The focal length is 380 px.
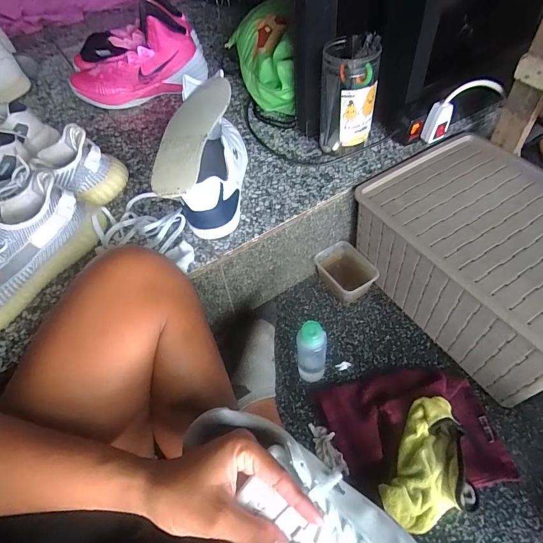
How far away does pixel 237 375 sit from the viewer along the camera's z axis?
0.56 meters

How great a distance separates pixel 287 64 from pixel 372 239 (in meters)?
0.34

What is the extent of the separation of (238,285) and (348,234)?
24.2 centimetres

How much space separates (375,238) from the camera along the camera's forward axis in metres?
0.63

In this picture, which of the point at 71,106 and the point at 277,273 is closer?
the point at 277,273

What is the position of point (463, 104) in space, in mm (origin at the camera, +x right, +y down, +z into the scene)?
(364, -316, 711)

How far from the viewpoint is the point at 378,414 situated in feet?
1.80

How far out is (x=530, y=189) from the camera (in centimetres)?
60.7

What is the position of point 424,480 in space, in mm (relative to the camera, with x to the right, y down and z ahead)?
(192, 262, 471)

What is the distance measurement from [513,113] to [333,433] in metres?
0.59

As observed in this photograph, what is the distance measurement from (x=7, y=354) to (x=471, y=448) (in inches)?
25.31

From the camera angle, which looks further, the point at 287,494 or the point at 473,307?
the point at 473,307

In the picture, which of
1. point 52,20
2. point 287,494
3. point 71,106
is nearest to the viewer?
point 287,494

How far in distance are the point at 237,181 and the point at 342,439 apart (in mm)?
415

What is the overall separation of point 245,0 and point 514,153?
925mm

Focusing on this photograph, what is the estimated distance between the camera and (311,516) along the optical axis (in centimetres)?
29.1

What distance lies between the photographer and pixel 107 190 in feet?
2.05

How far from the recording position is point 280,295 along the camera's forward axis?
0.72 metres

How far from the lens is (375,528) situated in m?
0.32

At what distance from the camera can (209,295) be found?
23.55 inches

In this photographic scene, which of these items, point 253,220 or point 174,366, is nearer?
point 174,366

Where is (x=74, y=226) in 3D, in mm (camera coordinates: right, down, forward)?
(-284, -65, 543)

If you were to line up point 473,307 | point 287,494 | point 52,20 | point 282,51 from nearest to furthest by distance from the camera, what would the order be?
point 287,494 → point 473,307 → point 282,51 → point 52,20
